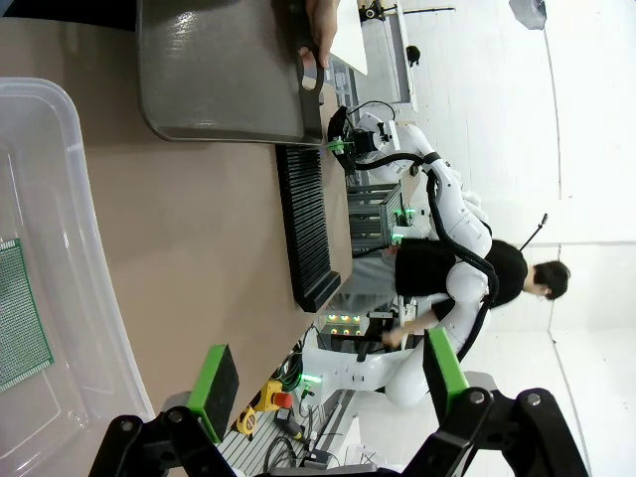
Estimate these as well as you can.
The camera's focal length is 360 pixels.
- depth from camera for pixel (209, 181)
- 505 mm
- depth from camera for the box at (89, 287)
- 238 mm
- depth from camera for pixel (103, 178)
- 333 mm
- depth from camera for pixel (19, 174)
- 234 mm
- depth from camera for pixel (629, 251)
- 3493 mm
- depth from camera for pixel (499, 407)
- 107 mm
